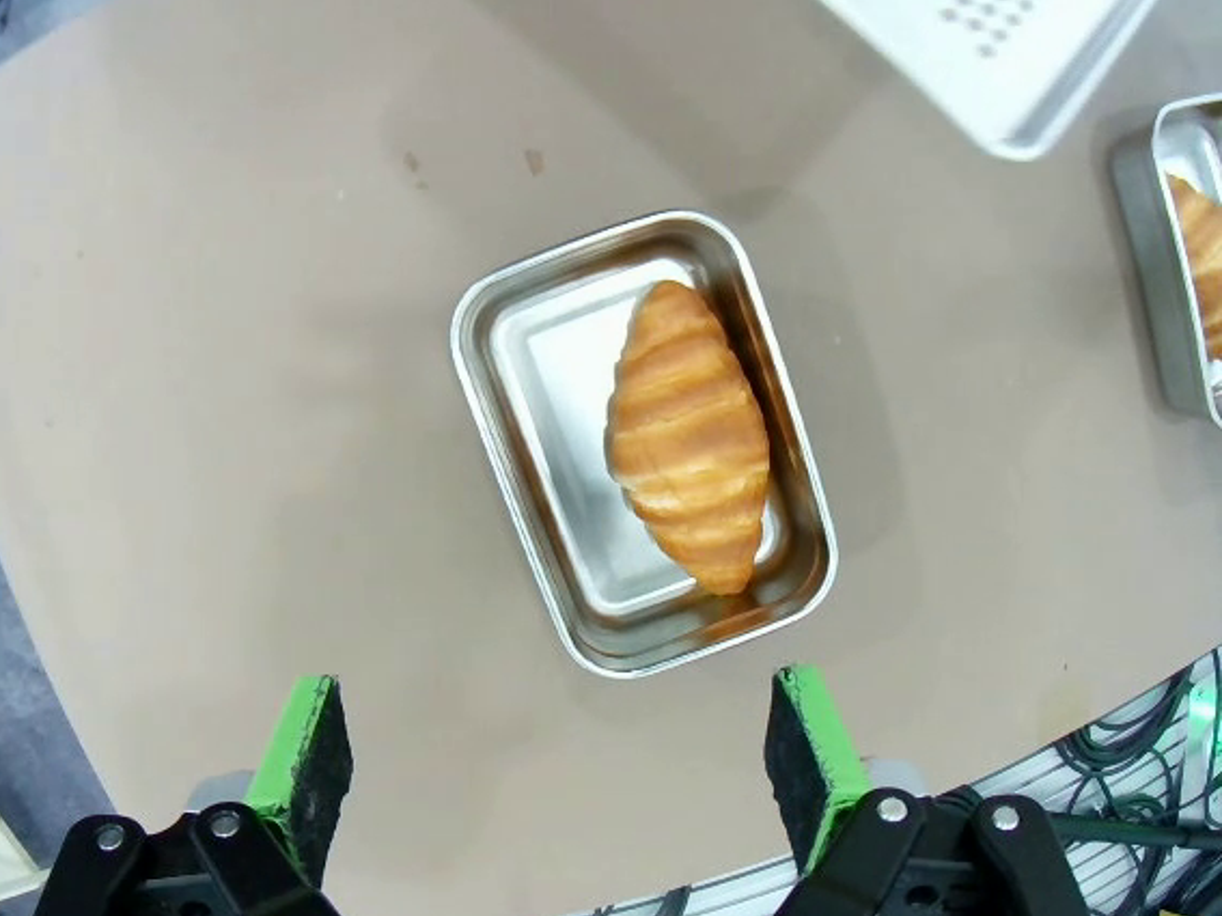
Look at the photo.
the croissant at 688,432 overall length (m) = 0.127
